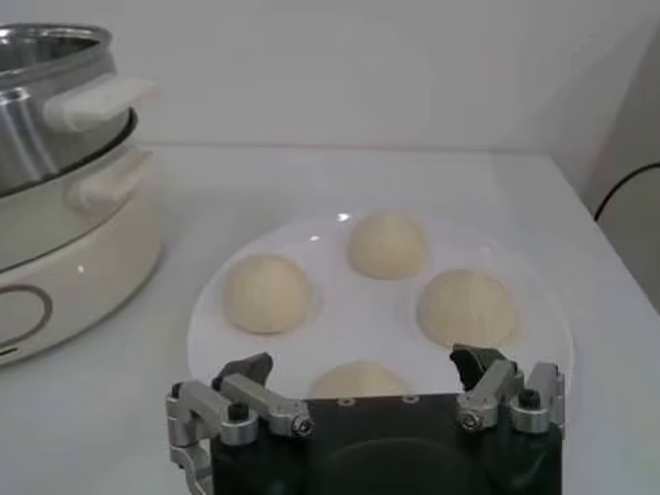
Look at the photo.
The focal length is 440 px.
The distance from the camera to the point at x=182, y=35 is 25.8 in.
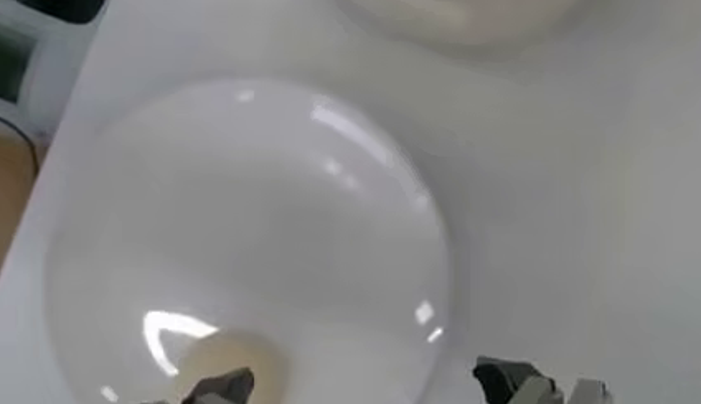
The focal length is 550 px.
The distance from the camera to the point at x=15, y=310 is 16.1 in.
